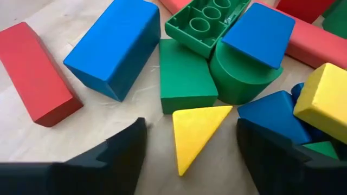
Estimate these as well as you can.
Input: For the long blue block located at 113,46, what's the left/right correction for the gripper?
Output: 1.7 inches to the left
Input: does the gripper's pointing line pass within 2 inches of the green block located at 184,76
Write 1 for yes and 0 for no.
Output: 1
Input: Could you work out the full three-part move from my fingertips to the long red block located at 38,73?
Output: 3.6 inches to the left, 1.4 inches up, 0.3 inches forward
Input: How far are the fingers' ends from the yellow triangular block located at 197,131?
Output: 1.0 inches
Input: Please tell me if, in the camera image, the end effector must shift up or down to be aimed at the long blue block located at 113,46.
Output: Up
